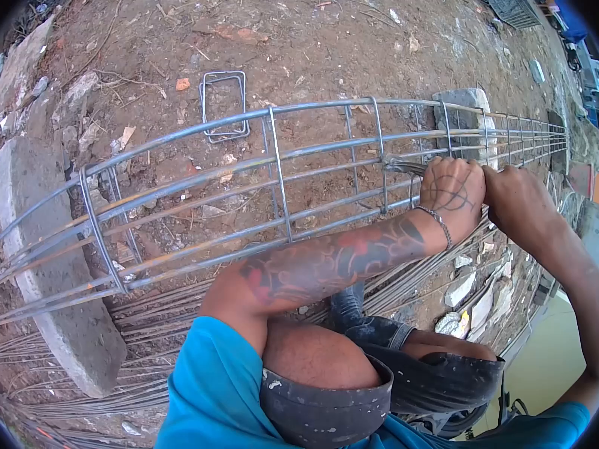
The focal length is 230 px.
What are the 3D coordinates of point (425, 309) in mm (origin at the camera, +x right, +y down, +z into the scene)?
(525, 351, 806)

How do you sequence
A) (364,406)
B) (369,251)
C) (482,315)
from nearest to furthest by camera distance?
(364,406), (369,251), (482,315)

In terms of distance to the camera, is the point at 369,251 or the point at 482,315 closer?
the point at 369,251

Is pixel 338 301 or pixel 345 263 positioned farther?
pixel 338 301

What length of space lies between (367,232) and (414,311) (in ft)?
2.53

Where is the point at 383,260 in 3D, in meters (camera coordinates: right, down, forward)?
(0.075, 0.032, 0.194)

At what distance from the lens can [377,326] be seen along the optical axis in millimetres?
441

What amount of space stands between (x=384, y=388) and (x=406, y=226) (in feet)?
0.47

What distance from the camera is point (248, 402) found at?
0.414ft

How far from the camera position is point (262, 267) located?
7.85 inches

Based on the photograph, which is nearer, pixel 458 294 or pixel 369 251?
pixel 369 251

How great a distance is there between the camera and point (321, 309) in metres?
0.60

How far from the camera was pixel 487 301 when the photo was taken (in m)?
0.89

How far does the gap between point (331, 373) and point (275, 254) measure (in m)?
0.12

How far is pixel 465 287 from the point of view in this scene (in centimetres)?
79.0

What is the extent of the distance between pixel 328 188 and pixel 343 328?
339 millimetres

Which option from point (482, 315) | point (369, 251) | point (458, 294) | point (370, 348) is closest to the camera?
point (369, 251)

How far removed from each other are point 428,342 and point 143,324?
69.3 centimetres

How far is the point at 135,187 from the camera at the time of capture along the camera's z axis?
0.42 metres

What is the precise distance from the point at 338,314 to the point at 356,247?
0.37m

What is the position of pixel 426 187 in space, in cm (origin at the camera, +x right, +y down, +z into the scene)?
(13.8, -4.1, 22.2)

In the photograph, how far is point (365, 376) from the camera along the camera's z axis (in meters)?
0.14

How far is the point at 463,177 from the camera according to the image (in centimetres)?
18.8
